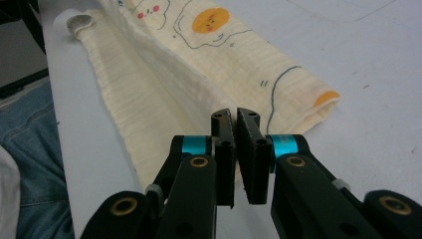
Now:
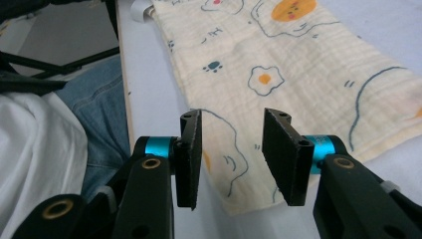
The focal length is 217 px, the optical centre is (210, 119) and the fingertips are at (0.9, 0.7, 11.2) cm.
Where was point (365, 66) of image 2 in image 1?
[275, 66]
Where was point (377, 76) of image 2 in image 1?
[285, 74]
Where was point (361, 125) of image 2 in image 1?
[275, 119]
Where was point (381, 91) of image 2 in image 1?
[289, 86]
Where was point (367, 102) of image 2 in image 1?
[279, 97]
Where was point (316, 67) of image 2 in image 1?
[237, 72]
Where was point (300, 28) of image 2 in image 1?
[218, 38]
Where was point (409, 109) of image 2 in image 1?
[309, 100]
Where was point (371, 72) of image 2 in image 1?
[280, 71]
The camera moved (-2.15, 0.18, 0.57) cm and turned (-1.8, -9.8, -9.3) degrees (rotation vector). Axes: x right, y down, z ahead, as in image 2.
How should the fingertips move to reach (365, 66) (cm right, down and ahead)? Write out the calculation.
In image 1: (275, 66)
Lens distortion: small
With the camera's turn undone = (275, 66) rotated by (1.8, 9.8, 9.3) degrees = (328, 70)
Disparity in x = 328 - 365 = -37 px
Pixels from centre = 328 - 210 = 118 px
Depth = (focal length * move right - pixels from centre * move ahead) / disparity = (217 * (-2.15) - 118 * 0.57) / (-37) = (-466.55 - 67.26) / (-37) = -533.81 / (-37) = 14.4 cm
Right of the camera = (x - centre x) * depth / focal length = (365 - 210) * 14.4 / 217 = 10.3 cm
Down from the camera = (y - centre y) * depth / focal length = (66 - 119) * 14.4 / 217 = -3.5 cm
Offset = (right, down, depth) - fingertips = (10.3, -3.5, 14.4) - (0.9, 0.7, 11.2) = (9.4, -4.2, 3.2) cm
Would the fingertips close on that exact spot? no
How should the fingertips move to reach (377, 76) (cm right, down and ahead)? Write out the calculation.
In image 1: (285, 74)
Lens distortion: small
With the camera's turn undone = (285, 74) rotated by (1.8, 9.8, 9.3) degrees = (338, 80)
Disparity in x = 338 - 377 = -39 px
Pixels from centre = 338 - 210 = 128 px
Depth = (focal length * move right - pixels from centre * move ahead) / disparity = (217 * (-2.15) - 128 * 0.57) / (-39) = (-466.55 - 72.96) / (-39) = -539.51 / (-39) = 13.8 cm
Right of the camera = (x - centre x) * depth / focal length = (377 - 210) * 13.8 / 217 = 10.6 cm
Down from the camera = (y - centre y) * depth / focal length = (76 - 119) * 13.8 / 217 = -2.7 cm
Offset = (right, down, depth) - fingertips = (10.6, -2.7, 13.8) - (0.9, 0.7, 11.2) = (9.7, -3.4, 2.6) cm
Would the fingertips close on that exact spot? no
